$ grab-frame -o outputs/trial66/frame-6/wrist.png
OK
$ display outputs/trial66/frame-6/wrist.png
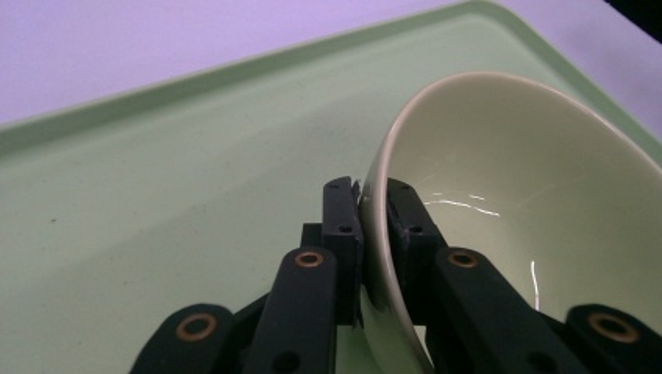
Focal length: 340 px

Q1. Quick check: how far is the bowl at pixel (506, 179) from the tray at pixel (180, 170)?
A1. 136 mm

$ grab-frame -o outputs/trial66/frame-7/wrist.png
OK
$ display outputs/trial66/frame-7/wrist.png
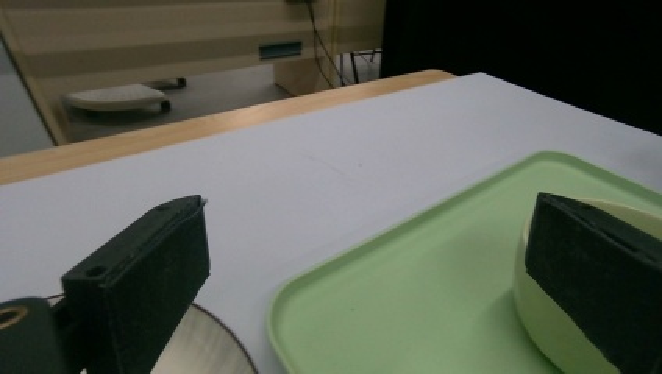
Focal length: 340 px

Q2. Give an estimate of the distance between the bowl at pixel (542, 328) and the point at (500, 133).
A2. 311 mm

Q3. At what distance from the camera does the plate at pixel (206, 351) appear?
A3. 171 mm

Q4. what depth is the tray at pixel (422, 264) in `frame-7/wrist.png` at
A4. 245 mm

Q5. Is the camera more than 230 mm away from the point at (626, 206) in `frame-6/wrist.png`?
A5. no

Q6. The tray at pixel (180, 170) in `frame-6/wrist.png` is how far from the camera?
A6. 135 mm

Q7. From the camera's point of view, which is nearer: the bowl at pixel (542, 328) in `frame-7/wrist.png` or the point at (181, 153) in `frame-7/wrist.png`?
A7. the bowl at pixel (542, 328) in `frame-7/wrist.png`

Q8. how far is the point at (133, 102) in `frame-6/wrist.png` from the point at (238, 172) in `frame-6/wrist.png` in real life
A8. 50 mm

